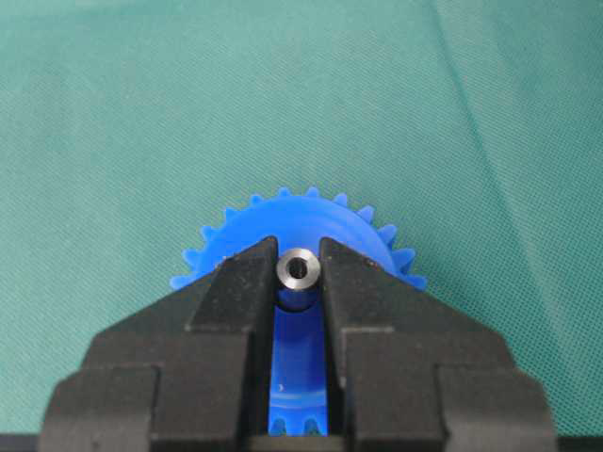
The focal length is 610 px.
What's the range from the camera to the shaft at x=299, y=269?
about 6.4 inches
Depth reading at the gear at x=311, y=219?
about 7.1 inches
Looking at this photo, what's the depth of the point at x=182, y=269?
about 8.8 inches
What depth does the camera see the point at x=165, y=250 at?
about 8.9 inches
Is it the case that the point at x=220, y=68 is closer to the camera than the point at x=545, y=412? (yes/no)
no
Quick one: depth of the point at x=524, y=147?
about 9.4 inches
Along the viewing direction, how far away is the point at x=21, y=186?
about 9.4 inches
